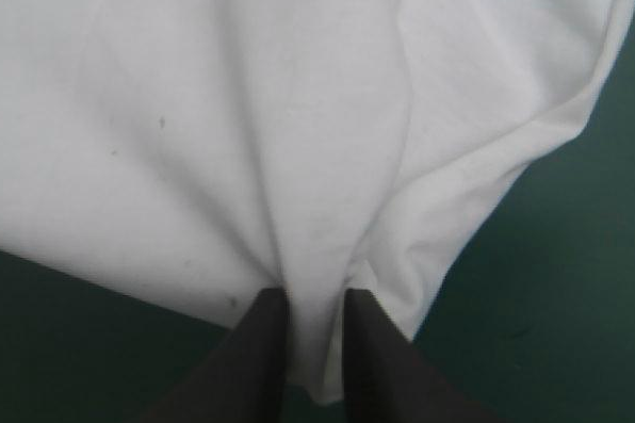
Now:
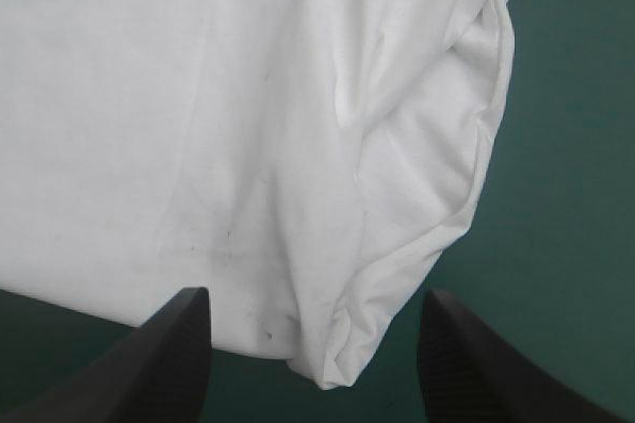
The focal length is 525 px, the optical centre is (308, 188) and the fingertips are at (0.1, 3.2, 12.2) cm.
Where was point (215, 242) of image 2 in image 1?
[142, 139]
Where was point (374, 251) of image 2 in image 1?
[419, 162]
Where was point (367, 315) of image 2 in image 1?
[404, 268]
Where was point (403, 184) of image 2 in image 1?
[474, 49]
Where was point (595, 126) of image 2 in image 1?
out of view
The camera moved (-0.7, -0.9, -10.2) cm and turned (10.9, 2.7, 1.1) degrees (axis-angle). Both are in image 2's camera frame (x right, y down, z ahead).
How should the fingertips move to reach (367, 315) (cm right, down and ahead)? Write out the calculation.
Same point in image 1: (404, 268)
Lens distortion: small
Without the rotation = (404, 268) rotated by (-10.9, -2.7, -1.1) degrees = (385, 372)
Parallax in y = 372 - 315 = 57 px
Pixels from centre = 372 - 188 = 184 px
Depth = (focal length * move down - pixels from centre * move ahead) / parallax = (525 * (-0.9) - 184 * (-10.2)) / 57 = (-472.5 - (-1876.8)) / 57 = 1404.3 / 57 = 24.6 cm
Right of the camera = (x - centre x) * depth / focal length = (367 - 308) * 24.6 / 525 = 2.8 cm
Down from the camera = (y - centre y) * depth / focal length = (315 - 188) * 24.6 / 525 = 6.0 cm
From the fingertips = (right, down, depth) - fingertips = (2.8, 6.0, 24.6) - (0.1, 3.2, 12.2) = (2.7, 2.8, 12.4) cm
Between the fingers? no
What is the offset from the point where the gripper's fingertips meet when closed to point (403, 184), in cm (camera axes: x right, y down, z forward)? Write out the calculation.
Same point in image 1: (474, 49)
Lens distortion: small
Without the rotation = (474, 49) rotated by (-10.9, -2.7, -1.1) degrees = (441, 150)
Parallax in x = 441 - 403 = 38 px
Pixels from centre = 441 - 308 = 133 px
Depth = (focal length * move right - pixels from centre * move ahead) / parallax = (525 * (-0.7) - 133 * (-10.2)) / 38 = (-367.5 - (-1356.6)) / 38 = 989.1 / 38 = 26.0 cm
Right of the camera = (x - centre x) * depth / focal length = (403 - 308) * 26.0 / 525 = 4.7 cm
Down from the camera = (y - centre y) * depth / focal length = (184 - 188) * 26.0 / 525 = -0.2 cm
From the fingertips = (right, down, depth) - fingertips = (4.7, -0.2, 26.0) - (0.1, 3.2, 12.2) = (4.6, -3.4, 13.8) cm
Between the fingers? no
